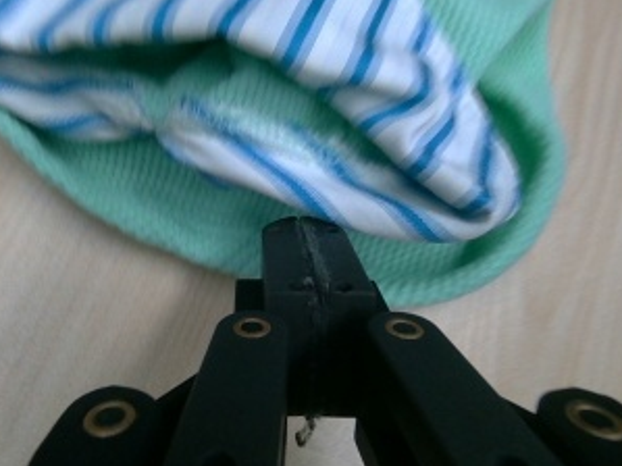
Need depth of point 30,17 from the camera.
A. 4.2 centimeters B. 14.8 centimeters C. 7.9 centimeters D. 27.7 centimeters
C
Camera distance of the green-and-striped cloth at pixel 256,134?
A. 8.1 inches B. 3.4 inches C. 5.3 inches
B
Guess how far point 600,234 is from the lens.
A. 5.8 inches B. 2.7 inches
A
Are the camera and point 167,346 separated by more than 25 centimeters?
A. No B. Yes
A
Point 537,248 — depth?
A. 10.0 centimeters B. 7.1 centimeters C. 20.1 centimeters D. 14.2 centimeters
D
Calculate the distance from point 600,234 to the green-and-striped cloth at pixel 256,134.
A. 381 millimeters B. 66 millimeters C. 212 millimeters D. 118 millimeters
D
